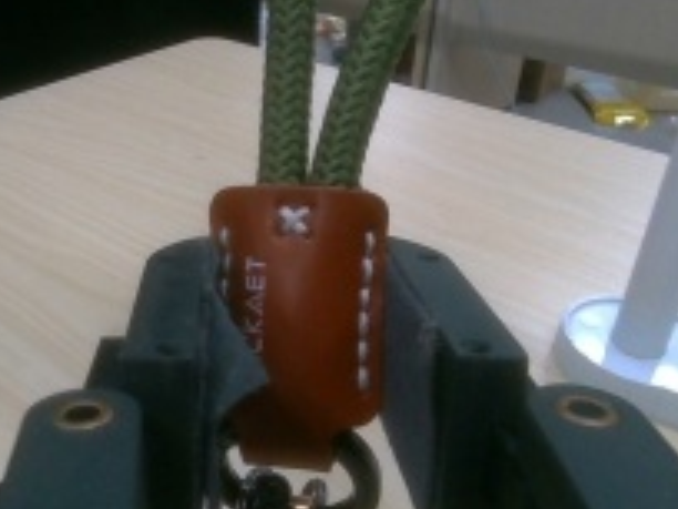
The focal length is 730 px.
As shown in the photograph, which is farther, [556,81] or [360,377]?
[556,81]

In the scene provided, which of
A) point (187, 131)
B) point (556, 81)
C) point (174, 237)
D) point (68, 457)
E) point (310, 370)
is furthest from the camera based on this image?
point (556, 81)

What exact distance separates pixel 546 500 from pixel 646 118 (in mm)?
2306

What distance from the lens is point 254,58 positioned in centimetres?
61.8

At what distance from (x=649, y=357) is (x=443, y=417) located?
0.812 ft

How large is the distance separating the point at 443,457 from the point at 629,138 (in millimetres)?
2145

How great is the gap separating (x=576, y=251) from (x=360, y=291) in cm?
32.6

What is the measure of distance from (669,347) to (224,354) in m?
0.27

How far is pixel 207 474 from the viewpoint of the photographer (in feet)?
0.25

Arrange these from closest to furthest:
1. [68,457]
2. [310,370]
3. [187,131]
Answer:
[68,457] → [310,370] → [187,131]

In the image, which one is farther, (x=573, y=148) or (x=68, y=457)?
(x=573, y=148)

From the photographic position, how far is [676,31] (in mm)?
1433

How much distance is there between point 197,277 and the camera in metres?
0.08

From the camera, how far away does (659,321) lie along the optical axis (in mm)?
289

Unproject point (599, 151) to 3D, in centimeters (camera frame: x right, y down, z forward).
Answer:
(16.4, -6.6, 49.3)

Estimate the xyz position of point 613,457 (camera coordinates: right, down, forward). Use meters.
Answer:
(0.023, 0.017, 0.066)

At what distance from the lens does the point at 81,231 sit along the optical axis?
370 millimetres

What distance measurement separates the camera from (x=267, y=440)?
0.273 feet

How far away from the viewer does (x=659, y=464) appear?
0.07 m

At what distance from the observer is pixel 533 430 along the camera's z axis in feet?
0.23

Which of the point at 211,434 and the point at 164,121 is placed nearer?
the point at 211,434

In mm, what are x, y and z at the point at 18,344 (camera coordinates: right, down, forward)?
(-137, 39, 292)
